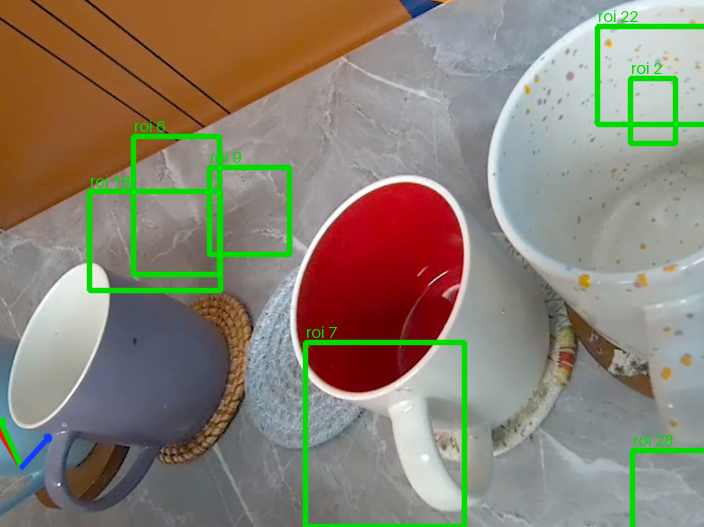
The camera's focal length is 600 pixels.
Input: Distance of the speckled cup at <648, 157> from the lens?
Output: 9.0 in
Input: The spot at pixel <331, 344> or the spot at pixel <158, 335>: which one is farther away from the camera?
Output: the spot at pixel <158, 335>
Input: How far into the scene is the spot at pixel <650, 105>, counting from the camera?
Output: 8.1 in
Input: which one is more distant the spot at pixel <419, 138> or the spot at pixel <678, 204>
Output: the spot at pixel <419, 138>
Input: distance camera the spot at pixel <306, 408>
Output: 13.3 in
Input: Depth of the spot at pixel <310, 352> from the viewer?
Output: 9.6 in
